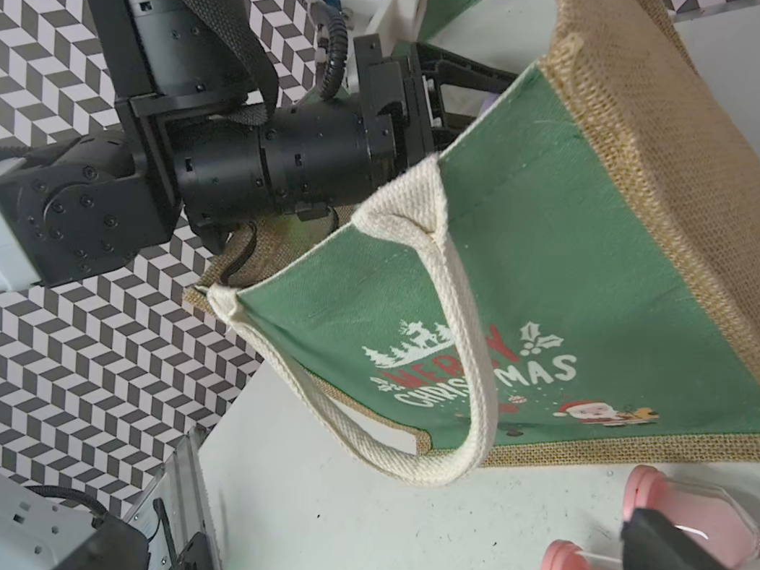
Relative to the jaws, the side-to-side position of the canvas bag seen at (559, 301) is 8.7 centimeters right.
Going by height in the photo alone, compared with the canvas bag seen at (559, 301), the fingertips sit lower.
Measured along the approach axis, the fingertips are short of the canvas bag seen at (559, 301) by 11.2 centimeters.
